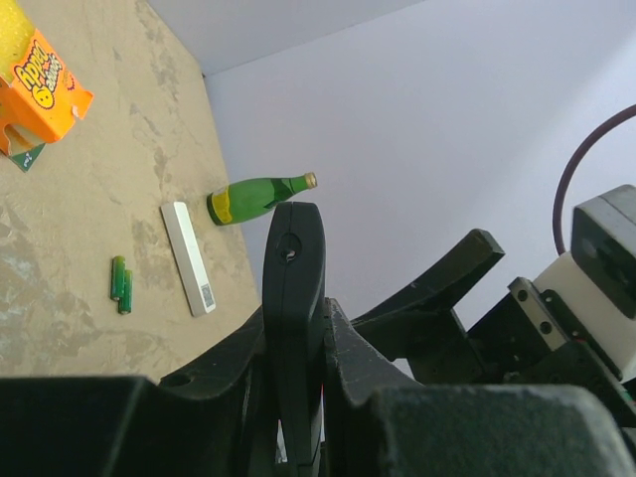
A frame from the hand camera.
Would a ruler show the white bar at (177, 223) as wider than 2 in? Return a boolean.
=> false
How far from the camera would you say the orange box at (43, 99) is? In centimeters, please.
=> ~26.8 cm
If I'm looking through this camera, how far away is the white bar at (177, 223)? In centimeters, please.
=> ~48.7 cm
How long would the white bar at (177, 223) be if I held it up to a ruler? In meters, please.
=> ~0.146 m
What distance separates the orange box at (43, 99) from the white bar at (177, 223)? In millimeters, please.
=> ~232 mm
